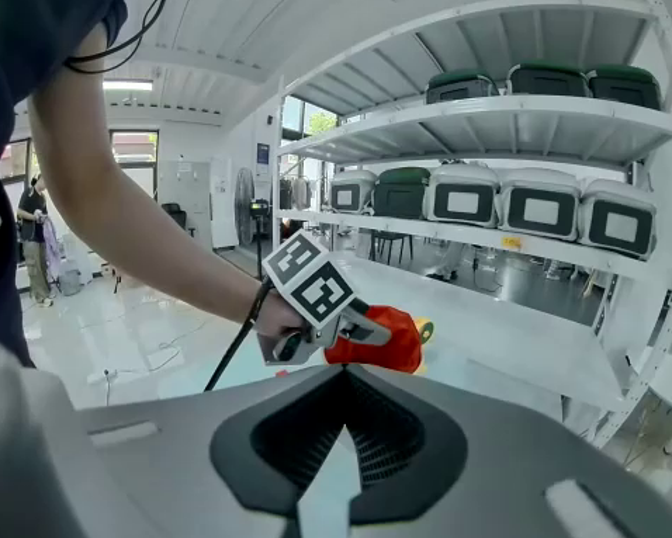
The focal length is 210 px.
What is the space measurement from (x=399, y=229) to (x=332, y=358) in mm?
576

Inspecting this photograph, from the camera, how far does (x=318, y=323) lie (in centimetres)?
23.1

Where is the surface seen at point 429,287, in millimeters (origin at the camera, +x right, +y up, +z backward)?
(561, -114, -1201)

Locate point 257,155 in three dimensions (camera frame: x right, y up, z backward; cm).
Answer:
(-165.7, 235.1, -397.0)

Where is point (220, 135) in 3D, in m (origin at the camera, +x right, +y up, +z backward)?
(-2.277, 2.535, -3.406)

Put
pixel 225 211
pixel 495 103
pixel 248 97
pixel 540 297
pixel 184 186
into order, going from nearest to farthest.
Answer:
pixel 495 103
pixel 540 297
pixel 248 97
pixel 184 186
pixel 225 211

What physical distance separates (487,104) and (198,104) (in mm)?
4432

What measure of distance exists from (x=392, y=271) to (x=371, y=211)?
22.62 inches

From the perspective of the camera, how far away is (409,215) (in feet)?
2.98

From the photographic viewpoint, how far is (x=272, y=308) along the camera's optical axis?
0.24 metres

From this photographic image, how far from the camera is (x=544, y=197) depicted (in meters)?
0.50

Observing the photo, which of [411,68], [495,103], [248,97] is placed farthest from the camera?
[248,97]

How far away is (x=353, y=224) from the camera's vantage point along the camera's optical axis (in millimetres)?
940

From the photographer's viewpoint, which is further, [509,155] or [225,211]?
[225,211]

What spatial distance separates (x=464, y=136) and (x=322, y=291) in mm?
1042

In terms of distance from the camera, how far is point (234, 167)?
3.70m

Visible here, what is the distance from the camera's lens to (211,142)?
3340 mm

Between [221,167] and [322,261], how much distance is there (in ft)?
14.40

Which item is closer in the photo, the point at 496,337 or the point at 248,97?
the point at 496,337

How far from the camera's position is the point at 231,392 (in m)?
0.07

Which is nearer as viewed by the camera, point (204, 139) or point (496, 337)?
point (496, 337)

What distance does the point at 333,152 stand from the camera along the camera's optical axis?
51.84 inches

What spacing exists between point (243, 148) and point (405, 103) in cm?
372.9
